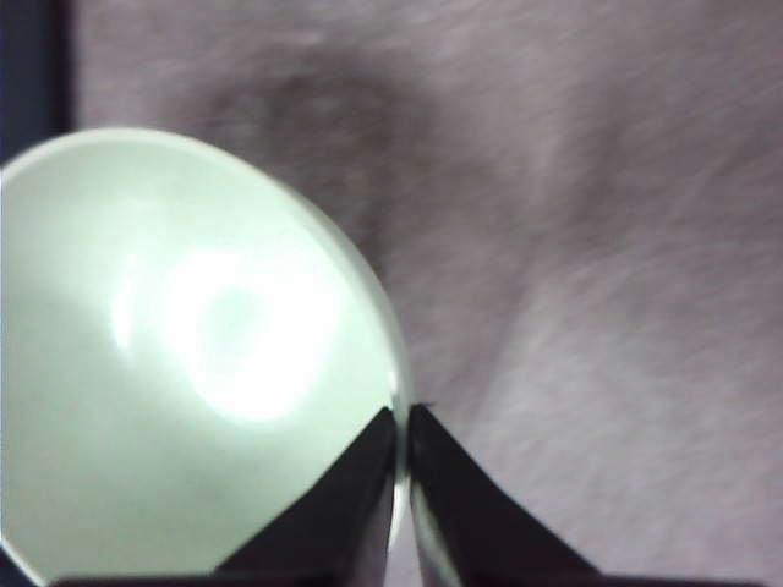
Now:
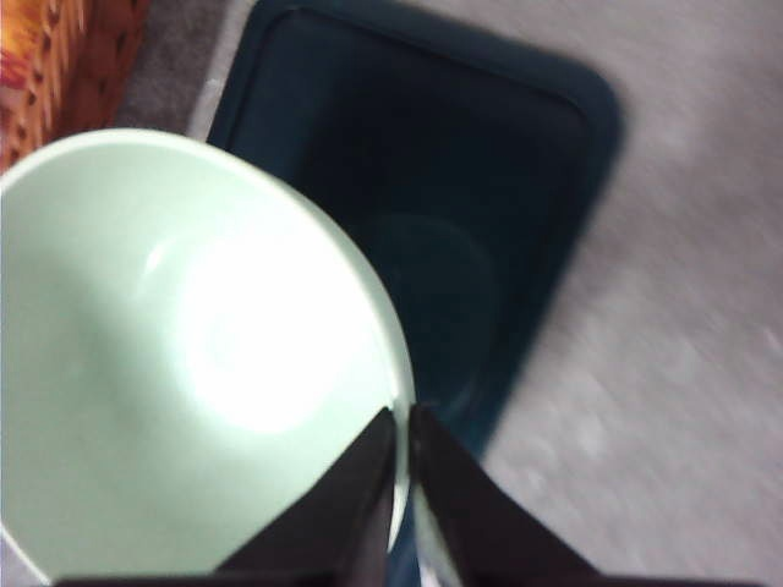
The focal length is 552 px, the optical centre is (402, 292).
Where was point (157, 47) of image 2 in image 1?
out of view
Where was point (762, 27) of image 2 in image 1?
out of view
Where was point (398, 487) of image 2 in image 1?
moved
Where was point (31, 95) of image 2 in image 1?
out of view
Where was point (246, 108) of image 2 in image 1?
out of view
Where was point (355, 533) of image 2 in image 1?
on the gripper
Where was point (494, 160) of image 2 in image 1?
out of view
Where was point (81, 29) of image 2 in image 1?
out of view
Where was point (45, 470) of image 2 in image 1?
out of view
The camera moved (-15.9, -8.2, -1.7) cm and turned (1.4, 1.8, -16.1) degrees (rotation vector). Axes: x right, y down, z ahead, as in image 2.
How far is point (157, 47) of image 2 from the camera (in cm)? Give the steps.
Match in image 1: out of view, so can't triangulate
Estimated depth ≈ 24.8 cm
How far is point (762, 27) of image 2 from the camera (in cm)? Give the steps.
Match in image 1: out of view, so can't triangulate
Estimated depth ≈ 18.7 cm
